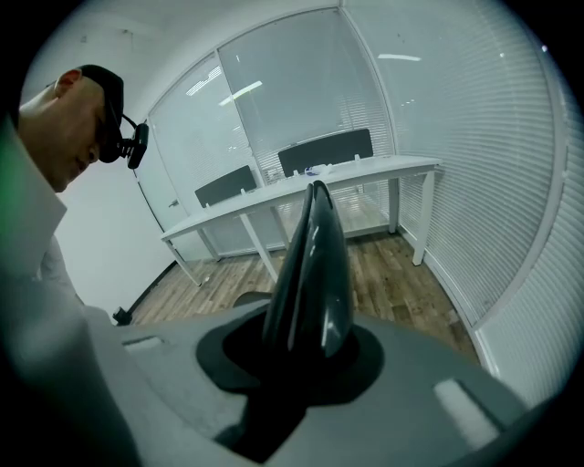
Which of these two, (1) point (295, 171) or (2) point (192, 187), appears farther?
(2) point (192, 187)

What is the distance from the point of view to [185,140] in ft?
3.687

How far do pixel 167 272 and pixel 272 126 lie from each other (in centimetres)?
301.1

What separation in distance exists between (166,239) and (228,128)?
4.114 ft

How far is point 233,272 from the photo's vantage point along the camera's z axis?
152.9cm

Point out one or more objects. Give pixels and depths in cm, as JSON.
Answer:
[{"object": "white table", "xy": [301, 187], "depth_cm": 67.4}]

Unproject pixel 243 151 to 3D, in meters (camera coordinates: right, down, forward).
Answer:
(-0.461, -0.778, 1.143)

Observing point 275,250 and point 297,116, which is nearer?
point 297,116

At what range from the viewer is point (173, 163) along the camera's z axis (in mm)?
1278

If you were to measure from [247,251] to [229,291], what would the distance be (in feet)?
2.016

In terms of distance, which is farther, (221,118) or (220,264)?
(220,264)

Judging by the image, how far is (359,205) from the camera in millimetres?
1271

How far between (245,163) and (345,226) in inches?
47.27

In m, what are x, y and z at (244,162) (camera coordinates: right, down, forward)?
(-0.460, -0.686, 1.193)

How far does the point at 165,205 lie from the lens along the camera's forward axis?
1.628 metres

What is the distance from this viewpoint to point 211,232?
173.4 centimetres

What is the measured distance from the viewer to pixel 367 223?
4.437ft

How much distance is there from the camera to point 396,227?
4.001 feet
